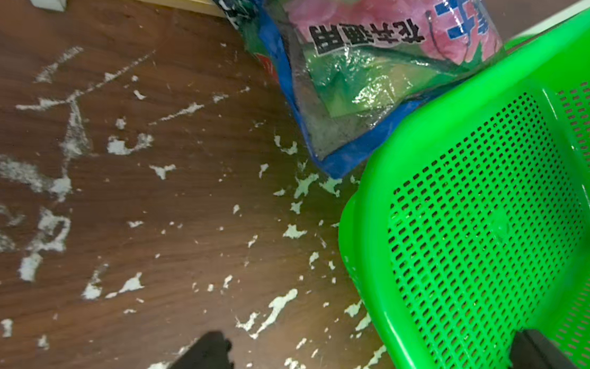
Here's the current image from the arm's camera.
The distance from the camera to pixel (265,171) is 0.24 meters.
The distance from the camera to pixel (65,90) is 0.21 meters.
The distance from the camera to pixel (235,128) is 0.24 meters.
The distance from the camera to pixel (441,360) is 0.27 meters.
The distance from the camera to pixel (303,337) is 0.24 meters.
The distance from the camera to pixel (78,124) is 0.21 meters.
